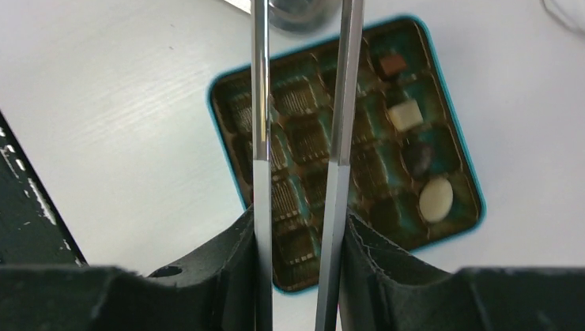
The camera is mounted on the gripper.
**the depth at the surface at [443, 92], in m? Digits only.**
0.269

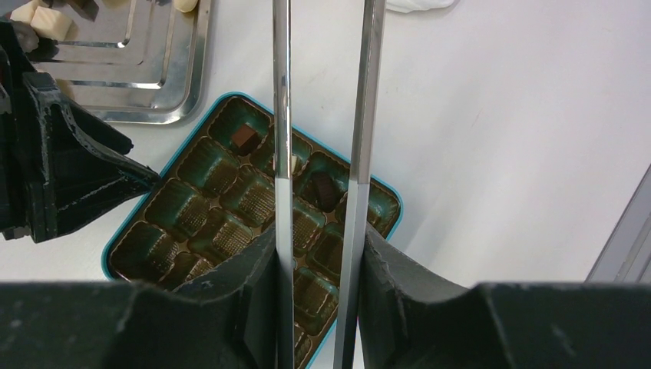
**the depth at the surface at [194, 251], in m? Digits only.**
0.283

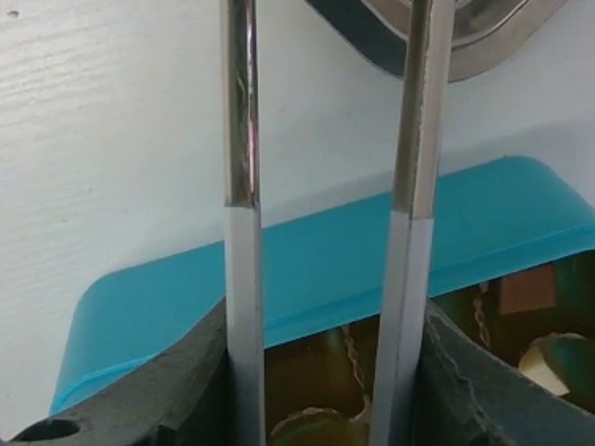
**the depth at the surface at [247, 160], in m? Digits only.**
0.102

